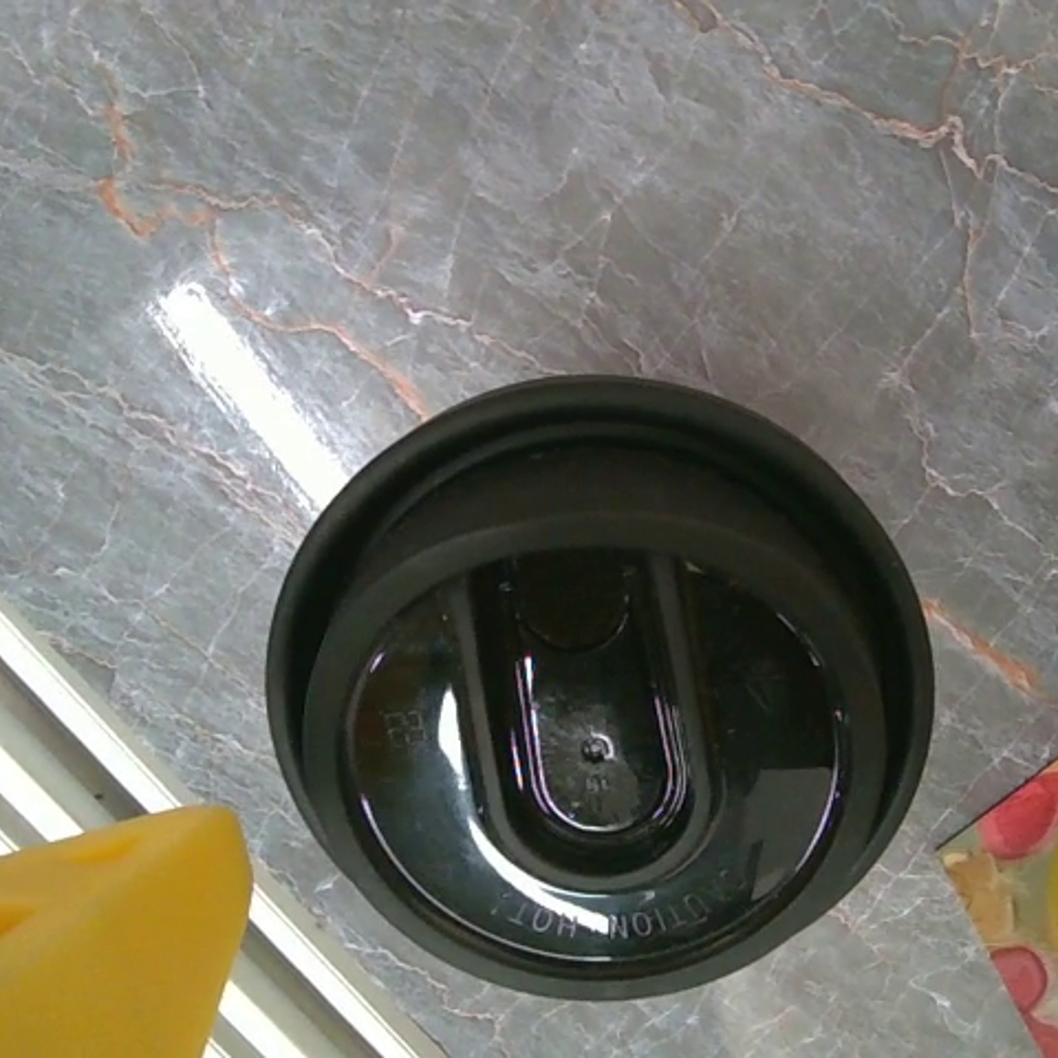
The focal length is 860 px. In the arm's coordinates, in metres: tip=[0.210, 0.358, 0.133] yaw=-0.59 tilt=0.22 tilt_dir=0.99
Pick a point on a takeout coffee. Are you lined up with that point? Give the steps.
Takeout coffee: pixel (600, 682)
Where the gripper would land: (649, 773)
Offset right in the image ≈ -0.006 m
Offset up in the image ≈ 0.011 m
Image right, in the arm's axes = (cos(yaw), sin(yaw)) = (cos(-0.59), sin(-0.59)) = (0.831, -0.556)
Image up, in the arm's axes = (-sin(yaw), cos(yaw)) = (0.556, 0.831)
Move = offset right * image right + offset up * image up = -0.006 * (0.831, -0.556) + 0.011 * (0.556, 0.831) = (0.001, 0.012) m
Goal = tip + move = (0.210, 0.358) + (0.001, 0.012) = (0.211, 0.370) m
Distance to move = sqrt(0.001^2 + 0.012^2) = 0.012 m
Lined up (within 0.02 m)? 0.012 < 0.02, so yes
